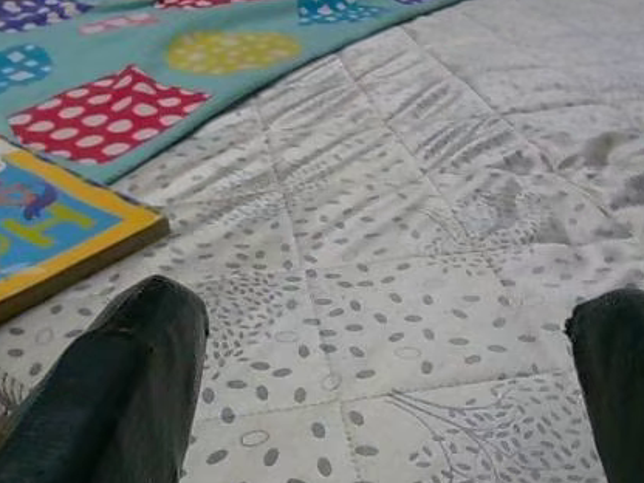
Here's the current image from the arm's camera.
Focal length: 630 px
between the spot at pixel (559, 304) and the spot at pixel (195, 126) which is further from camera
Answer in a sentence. Of the spot at pixel (559, 304) and the spot at pixel (195, 126), the one sitting further away is the spot at pixel (195, 126).
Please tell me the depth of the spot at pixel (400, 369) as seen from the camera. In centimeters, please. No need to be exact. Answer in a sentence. The spot at pixel (400, 369) lies at roughly 28 cm from the camera.
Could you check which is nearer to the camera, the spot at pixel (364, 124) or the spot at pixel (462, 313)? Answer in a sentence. Looking at the spot at pixel (364, 124) and the spot at pixel (462, 313), what sits nearer the lens is the spot at pixel (462, 313).
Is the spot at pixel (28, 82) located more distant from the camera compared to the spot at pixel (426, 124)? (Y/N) Y
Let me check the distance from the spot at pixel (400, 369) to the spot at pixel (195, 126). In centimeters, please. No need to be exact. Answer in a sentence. The distance from the spot at pixel (400, 369) to the spot at pixel (195, 126) is 31 cm.
